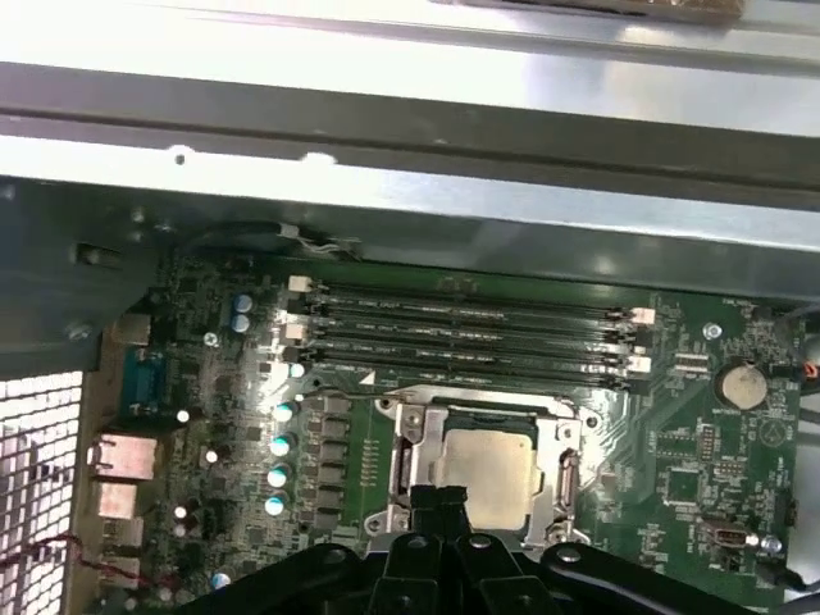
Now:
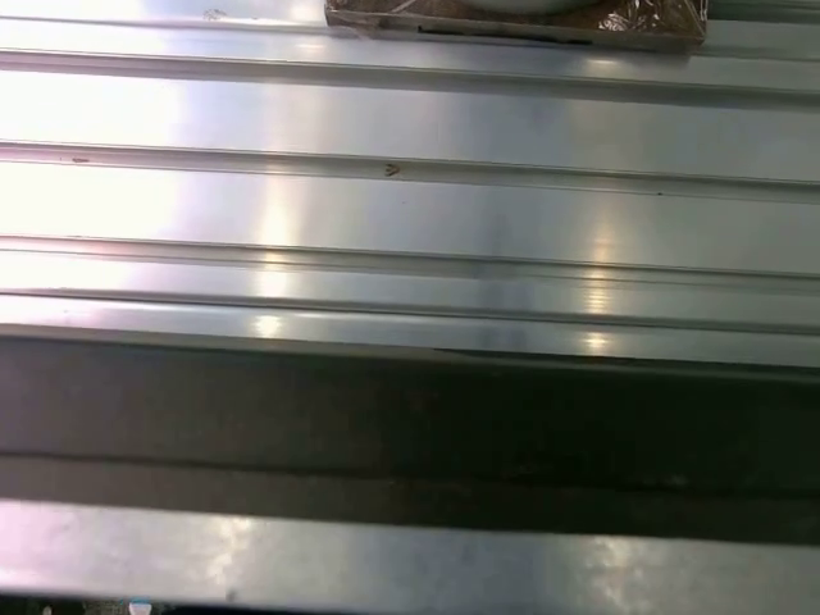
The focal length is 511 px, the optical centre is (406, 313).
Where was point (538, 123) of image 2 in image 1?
[597, 82]
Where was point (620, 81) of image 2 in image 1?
[668, 49]
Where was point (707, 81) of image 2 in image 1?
[742, 51]
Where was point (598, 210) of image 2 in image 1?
hidden
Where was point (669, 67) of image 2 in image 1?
[710, 38]
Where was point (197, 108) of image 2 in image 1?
[313, 58]
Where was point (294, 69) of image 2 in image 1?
[395, 29]
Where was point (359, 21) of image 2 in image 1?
out of view
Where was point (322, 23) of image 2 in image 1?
out of view
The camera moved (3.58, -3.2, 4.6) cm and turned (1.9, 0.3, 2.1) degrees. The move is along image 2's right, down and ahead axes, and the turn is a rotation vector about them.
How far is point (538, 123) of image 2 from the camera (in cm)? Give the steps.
In image 1: (597, 82)
Lens distortion: small
With the camera's turn undone = (597, 82) rotated by (-1.9, -0.3, -2.1) degrees = (583, 96)
Disparity in x = 583 − 538 = 45 px
Pixels from centre = 583 − 406 = 177 px
Depth = (focal length × move right − pixels from centre × move ahead) ÷ disparity = (511 × 3.58 − 177 × 4.6) ÷ 45 = (1829.38 − 814.2) ÷ 45 = 1015.18 ÷ 45 = 22.6 cm
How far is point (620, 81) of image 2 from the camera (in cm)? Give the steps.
In image 1: (668, 49)
Lens distortion: small
With the camera's turn undone = (668, 49) rotated by (-1.9, -0.3, -2.1) degrees = (651, 62)
Disparity in x = 651 − 620 = 31 px
Pixels from centre = 651 − 406 = 245 px
Depth = (focal length × move right − pixels from centre × move ahead) ÷ disparity = (511 × 3.58 − 245 × 4.6) ÷ 31 = (1829.38 − 1127) ÷ 31 = 702.38 ÷ 31 = 22.7 cm
